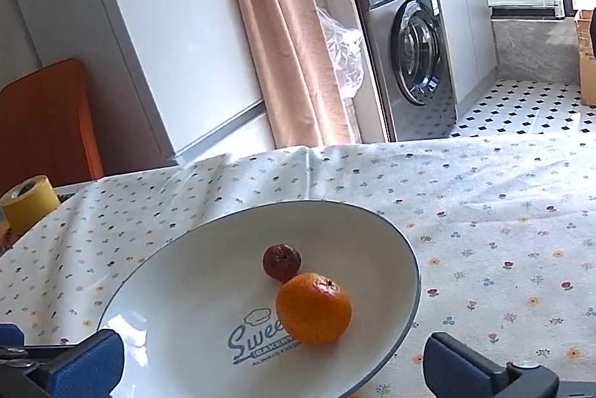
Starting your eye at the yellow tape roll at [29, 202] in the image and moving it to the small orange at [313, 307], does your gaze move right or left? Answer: right
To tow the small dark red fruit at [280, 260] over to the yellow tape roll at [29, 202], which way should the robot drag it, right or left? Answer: left
